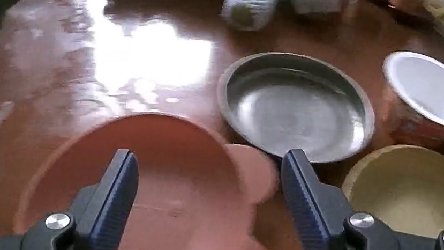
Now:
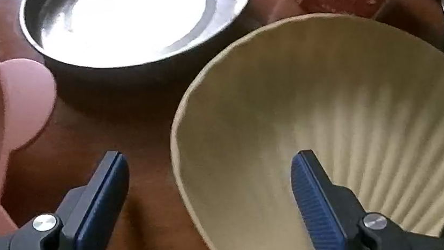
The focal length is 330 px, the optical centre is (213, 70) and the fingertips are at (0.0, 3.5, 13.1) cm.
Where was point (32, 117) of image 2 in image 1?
[261, 184]
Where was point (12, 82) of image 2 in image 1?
[240, 159]
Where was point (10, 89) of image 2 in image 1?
[240, 163]
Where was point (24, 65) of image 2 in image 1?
[247, 149]
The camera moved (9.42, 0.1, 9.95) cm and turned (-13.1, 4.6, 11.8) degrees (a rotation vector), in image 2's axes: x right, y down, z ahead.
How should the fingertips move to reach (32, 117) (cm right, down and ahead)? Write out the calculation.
Same point in image 1: (261, 184)
Lens distortion: too large to triangulate
Depth by eye ≈ 11.5 cm
Right of the camera ≈ -7.1 cm
Down from the camera ≈ 1.8 cm
From the fingertips = (right, down, depth) - fingertips = (-7.1, 1.8, 11.5) - (0.0, 3.5, 13.1) = (-7.1, -1.7, -1.6) cm
Between the fingers? no
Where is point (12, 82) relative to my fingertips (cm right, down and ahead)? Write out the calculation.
Same point in image 1: (240, 159)
Lens distortion: too large to triangulate
Depth by eye ≈ 12.5 cm
Right of the camera ≈ -8.8 cm
Down from the camera ≈ 0.5 cm
From the fingertips = (right, down, depth) - fingertips = (-8.8, 0.5, 12.5) - (0.0, 3.5, 13.1) = (-8.8, -3.0, -0.6) cm
Between the fingers? no
